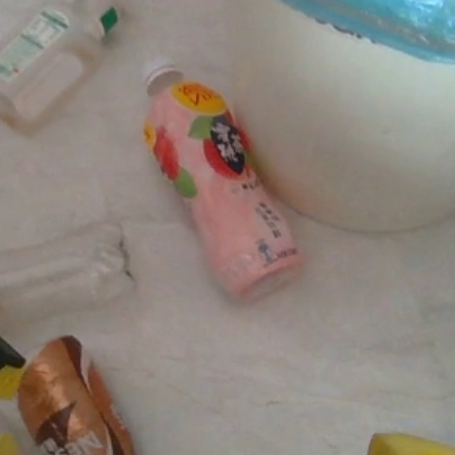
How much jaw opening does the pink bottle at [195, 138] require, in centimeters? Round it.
6 cm
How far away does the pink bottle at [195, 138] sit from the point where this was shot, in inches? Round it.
Estimated at 18 in.
